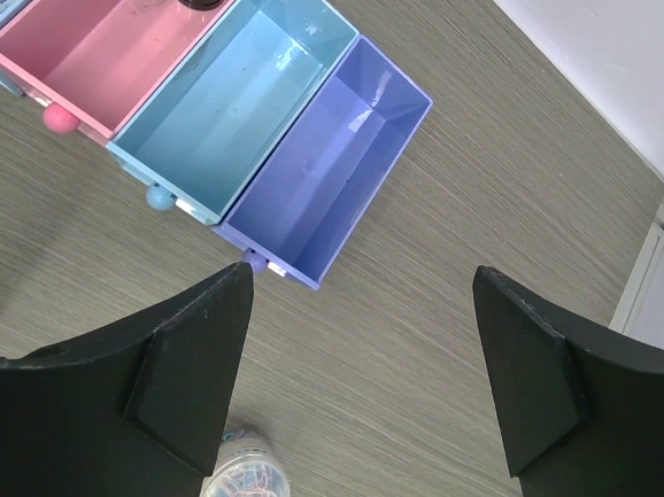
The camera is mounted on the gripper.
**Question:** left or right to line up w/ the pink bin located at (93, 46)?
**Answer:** left

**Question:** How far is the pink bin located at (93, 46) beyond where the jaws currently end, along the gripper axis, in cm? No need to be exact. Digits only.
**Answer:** 21

